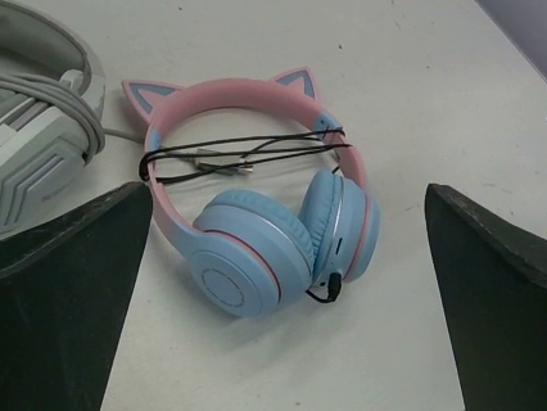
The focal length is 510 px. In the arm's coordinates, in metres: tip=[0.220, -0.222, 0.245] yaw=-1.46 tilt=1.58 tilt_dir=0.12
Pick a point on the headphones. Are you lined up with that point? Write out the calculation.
Headphones: pixel (254, 256)
Spot straight below the gripper: (151, 379)
Offset right in the image ~ 0.037 m
Offset up in the image ~ 0.056 m
Image right, in the arm's axes = (cos(yaw), sin(yaw)) = (cos(-1.46), sin(-1.46)) = (0.111, -0.994)
Image up, in the arm's axes = (-sin(yaw), cos(yaw)) = (0.994, 0.111)
Move = offset right * image right + offset up * image up = 0.037 * (0.111, -0.994) + 0.056 * (0.994, 0.111) = (0.060, -0.031) m
New position = tip + move = (0.220, -0.222) + (0.060, -0.031) = (0.280, -0.253) m
Length of the move = sqrt(0.060**2 + (-0.031)**2) = 0.068 m
Lined up (within 0.02 m)? 0.068 >= 0.02, so no
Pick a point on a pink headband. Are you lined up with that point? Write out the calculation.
Pink headband: pixel (285, 95)
Spot straight below the gripper: (151, 379)
Offset right in the image ~ 0.064 m
Offset up in the image ~ 0.234 m
Image right, in the arm's axes = (cos(yaw), sin(yaw)) = (cos(-1.46), sin(-1.46)) = (0.111, -0.994)
Image up, in the arm's axes = (-sin(yaw), cos(yaw)) = (0.994, 0.111)
Move = offset right * image right + offset up * image up = 0.064 * (0.111, -0.994) + 0.234 * (0.994, 0.111) = (0.240, -0.038) m
New position = tip + move = (0.220, -0.222) + (0.240, -0.038) = (0.460, -0.260) m
Length of the move = sqrt(0.240**2 + (-0.038)**2) = 0.243 m
Lined up (within 0.02 m)? 0.243 >= 0.02, so no
